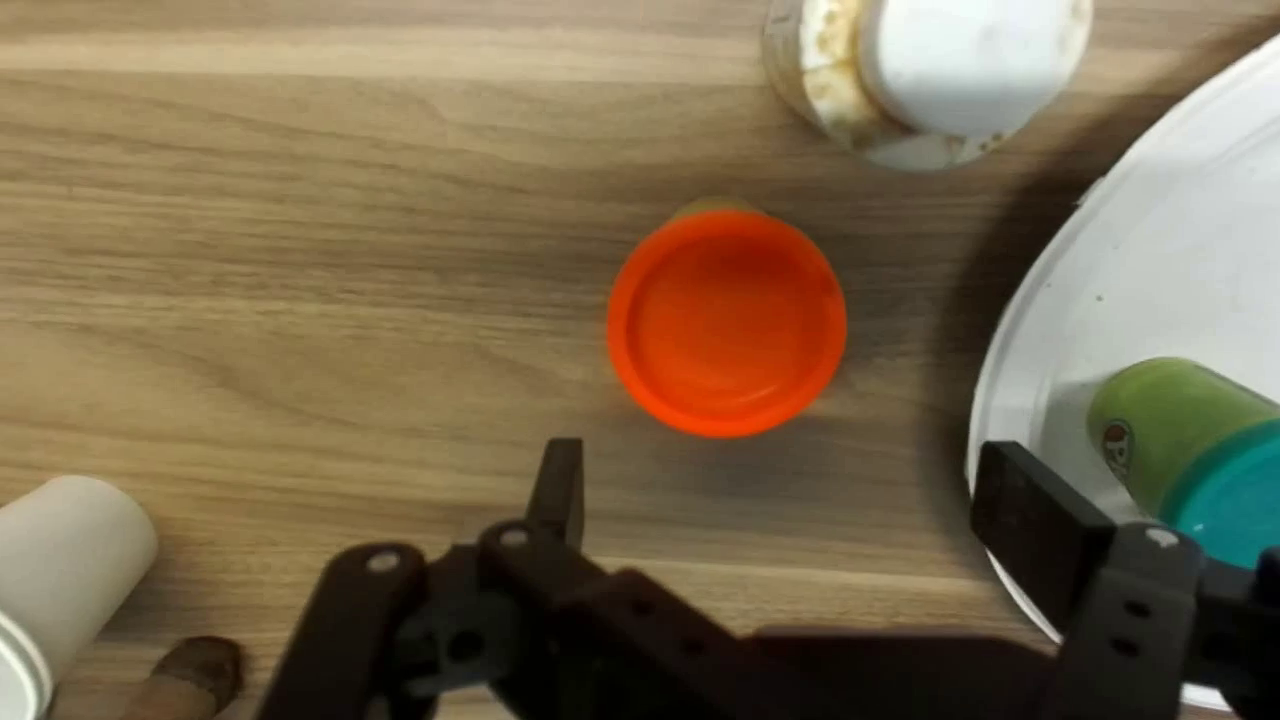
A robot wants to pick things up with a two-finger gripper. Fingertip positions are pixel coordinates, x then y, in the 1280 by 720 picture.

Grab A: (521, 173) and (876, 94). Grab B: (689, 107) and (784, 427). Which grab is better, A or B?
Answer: B

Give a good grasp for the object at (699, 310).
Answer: [[577, 300], [870, 276]]

